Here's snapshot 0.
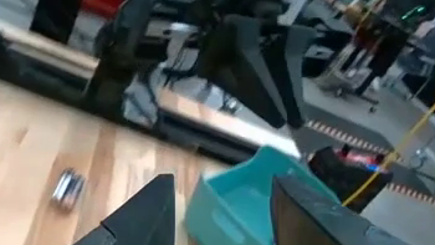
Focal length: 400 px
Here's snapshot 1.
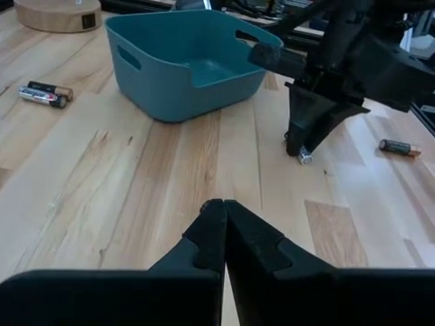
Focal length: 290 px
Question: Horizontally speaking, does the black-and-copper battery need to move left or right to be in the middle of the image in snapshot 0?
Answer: Right.

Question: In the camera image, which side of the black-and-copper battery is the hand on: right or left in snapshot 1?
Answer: Left.

